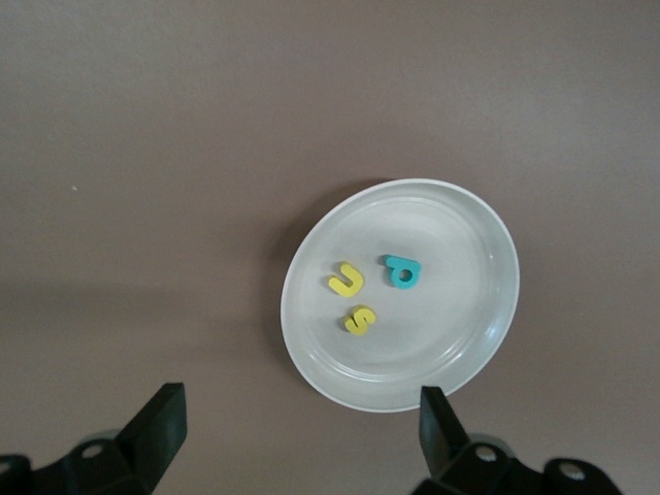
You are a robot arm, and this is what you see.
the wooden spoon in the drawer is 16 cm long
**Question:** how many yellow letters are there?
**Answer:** two yellow letters

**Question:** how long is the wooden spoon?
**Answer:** 16 cm

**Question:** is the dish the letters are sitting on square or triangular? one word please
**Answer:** round

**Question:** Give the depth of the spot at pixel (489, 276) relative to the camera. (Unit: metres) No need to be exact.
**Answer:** 0.34 m

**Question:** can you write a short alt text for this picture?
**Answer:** a few colorful toy letters rest on a pale dish below a robot's gripper.

